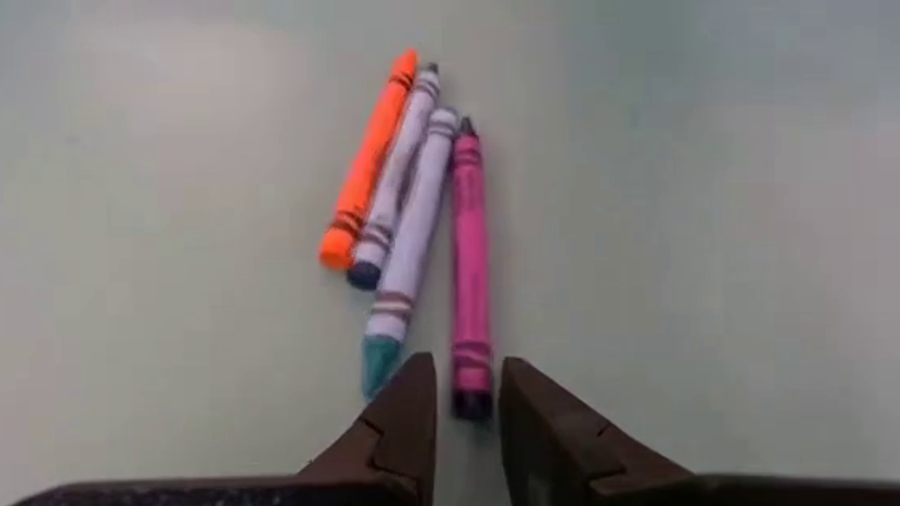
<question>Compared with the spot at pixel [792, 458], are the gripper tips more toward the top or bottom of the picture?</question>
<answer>Top</answer>
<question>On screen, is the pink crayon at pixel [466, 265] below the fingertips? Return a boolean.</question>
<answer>False</answer>
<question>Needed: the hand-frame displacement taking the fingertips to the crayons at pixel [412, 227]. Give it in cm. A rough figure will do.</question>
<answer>1 left, then 3 up, then 2 forward</answer>
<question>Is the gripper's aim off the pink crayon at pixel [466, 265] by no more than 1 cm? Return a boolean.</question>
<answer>False</answer>
